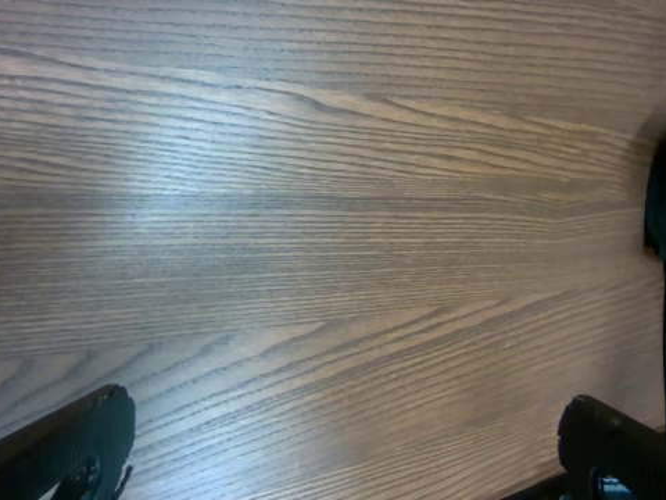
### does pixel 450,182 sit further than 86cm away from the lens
nope

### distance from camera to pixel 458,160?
36.4cm

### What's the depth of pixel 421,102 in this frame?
34.2cm

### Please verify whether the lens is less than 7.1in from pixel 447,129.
nope

